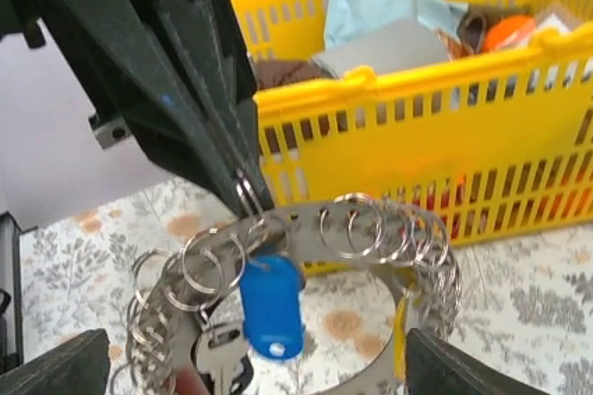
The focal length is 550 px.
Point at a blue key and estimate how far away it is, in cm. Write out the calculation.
Location: (274, 279)
Edges: (245, 308), (299, 307)
Size in the image = sqrt((299 - 245)^2 + (308 - 307)^2) = 54 px
Actual size ≈ 2.1 cm
Distance from the camera = focal length * actual size / size in the image = 550 * 2.1 / 54 = 21.4 cm
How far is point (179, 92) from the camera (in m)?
0.19
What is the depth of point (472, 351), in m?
0.52
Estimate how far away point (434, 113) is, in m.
0.47
